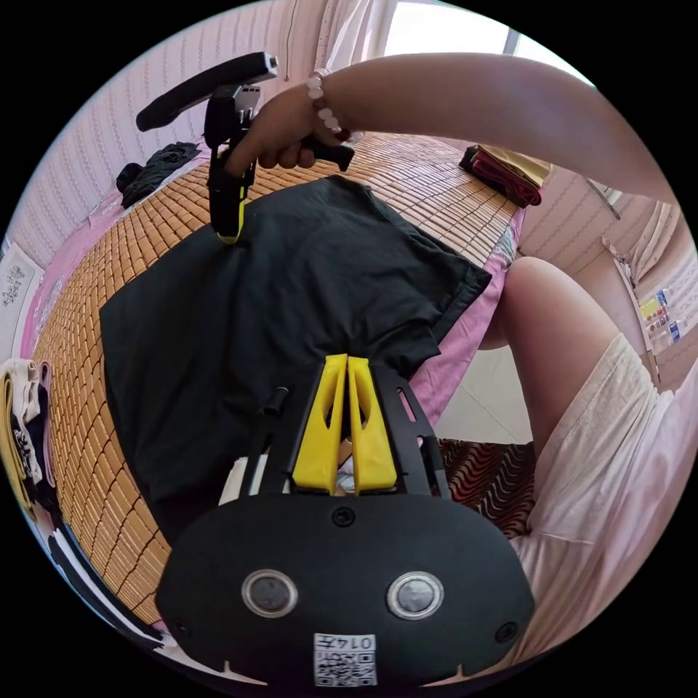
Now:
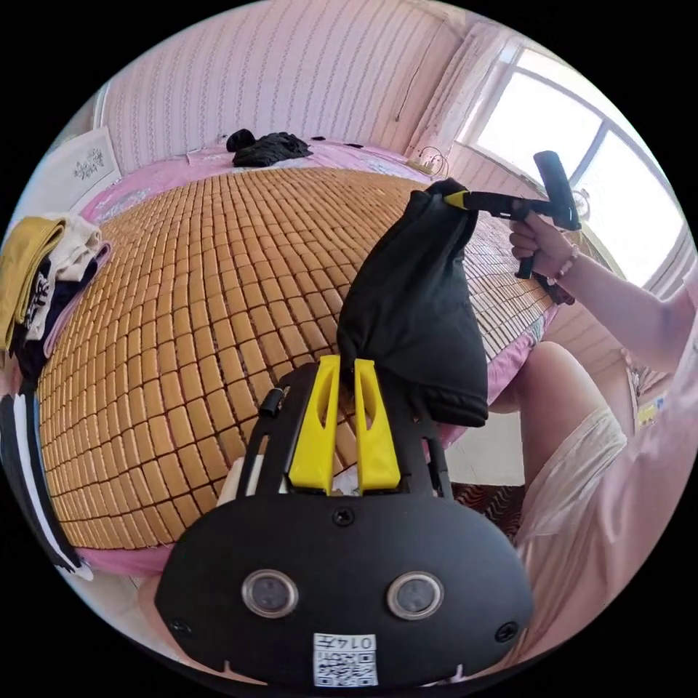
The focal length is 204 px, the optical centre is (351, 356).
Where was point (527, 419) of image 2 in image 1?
[522, 365]
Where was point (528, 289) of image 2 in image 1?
[482, 200]
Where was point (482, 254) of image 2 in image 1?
[414, 177]
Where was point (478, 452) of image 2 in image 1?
[483, 386]
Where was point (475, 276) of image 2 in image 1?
[407, 206]
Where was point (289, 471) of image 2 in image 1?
on the gripper
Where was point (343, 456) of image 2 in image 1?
hidden
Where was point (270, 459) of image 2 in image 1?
on the gripper
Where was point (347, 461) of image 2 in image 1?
hidden
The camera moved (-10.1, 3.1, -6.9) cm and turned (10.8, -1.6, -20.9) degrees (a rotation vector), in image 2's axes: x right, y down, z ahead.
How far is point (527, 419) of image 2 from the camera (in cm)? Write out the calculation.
In image 1: (522, 365)
Lens distortion: too large to triangulate
Depth ≈ 32.4 cm
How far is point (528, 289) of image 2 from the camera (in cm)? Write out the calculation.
In image 1: (482, 200)
Lens distortion: too large to triangulate
Depth ≈ 50.6 cm
